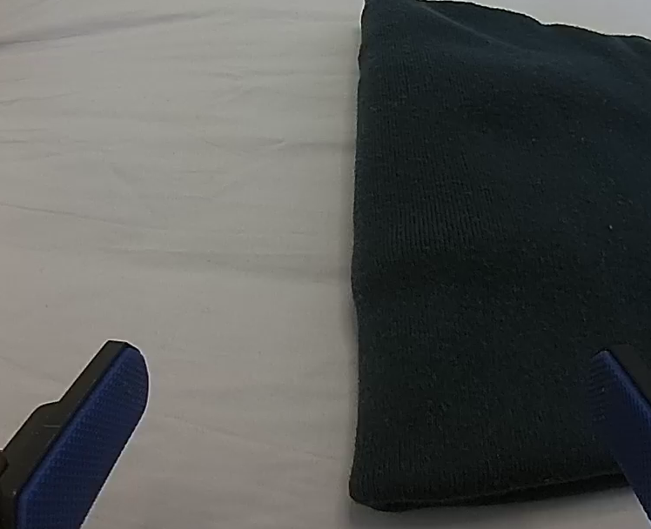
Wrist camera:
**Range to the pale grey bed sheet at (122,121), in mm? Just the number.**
226

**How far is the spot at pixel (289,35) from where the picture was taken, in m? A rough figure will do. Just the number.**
0.26

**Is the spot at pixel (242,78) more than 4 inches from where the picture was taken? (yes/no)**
Yes.

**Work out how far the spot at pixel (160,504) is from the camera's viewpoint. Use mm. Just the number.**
130

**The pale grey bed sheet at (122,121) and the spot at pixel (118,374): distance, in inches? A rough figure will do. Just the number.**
6

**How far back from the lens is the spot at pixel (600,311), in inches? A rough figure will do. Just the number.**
6

